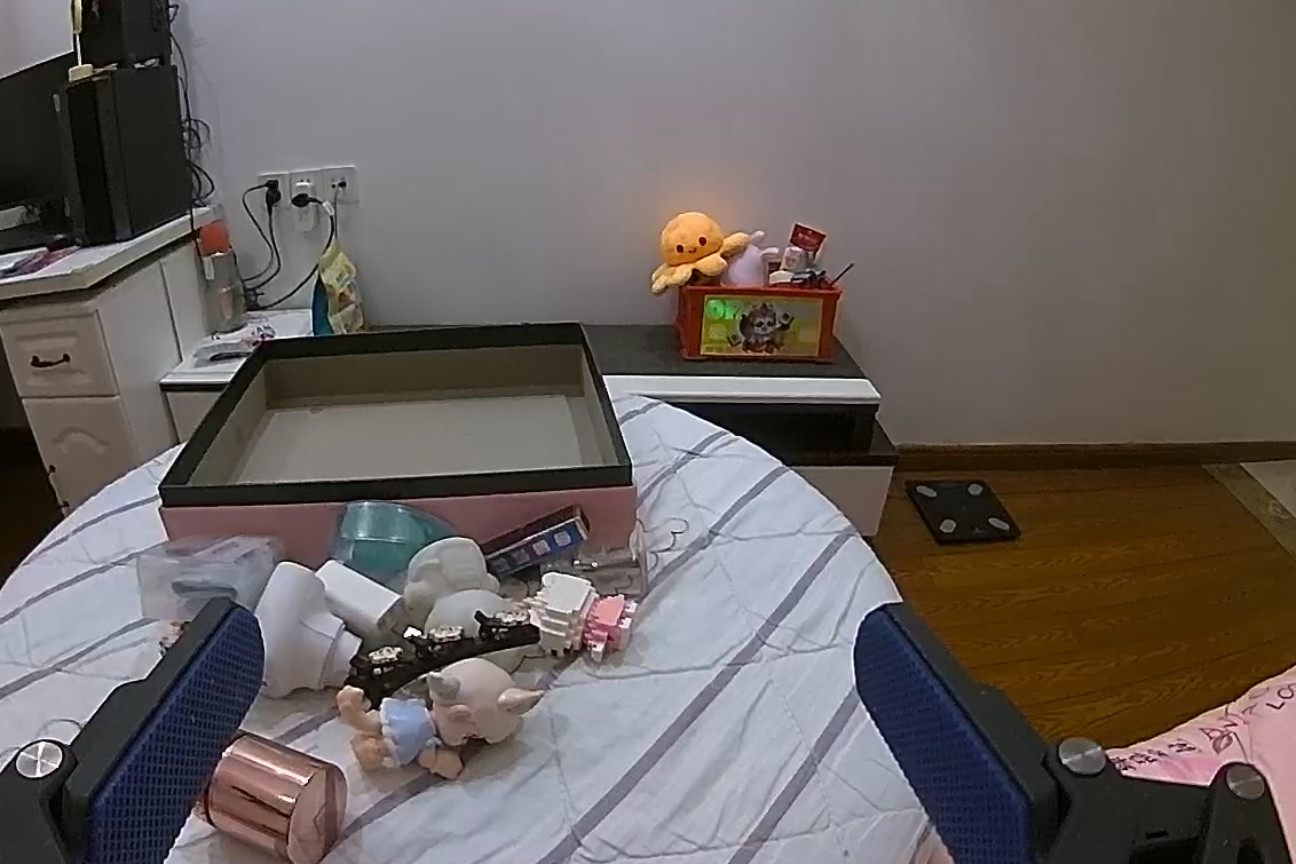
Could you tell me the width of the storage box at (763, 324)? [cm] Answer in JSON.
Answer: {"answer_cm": 14.5}
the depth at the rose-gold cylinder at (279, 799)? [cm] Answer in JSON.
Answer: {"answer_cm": 21.7}
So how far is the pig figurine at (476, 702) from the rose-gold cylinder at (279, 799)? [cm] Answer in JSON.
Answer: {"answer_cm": 9.2}
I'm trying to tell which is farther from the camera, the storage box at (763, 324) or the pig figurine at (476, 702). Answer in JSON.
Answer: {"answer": "storage box"}
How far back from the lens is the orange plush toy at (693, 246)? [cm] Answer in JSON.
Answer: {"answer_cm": 137.5}
